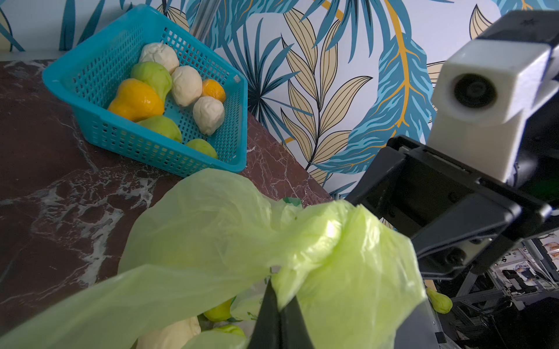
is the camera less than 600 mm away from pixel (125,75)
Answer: yes
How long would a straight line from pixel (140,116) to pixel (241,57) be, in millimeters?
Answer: 434 mm
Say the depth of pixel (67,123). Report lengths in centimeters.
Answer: 30.3 cm
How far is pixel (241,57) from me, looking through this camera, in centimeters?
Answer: 66.2 cm
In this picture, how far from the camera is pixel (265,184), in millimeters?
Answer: 538 mm
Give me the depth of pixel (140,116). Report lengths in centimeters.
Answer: 34.5 cm
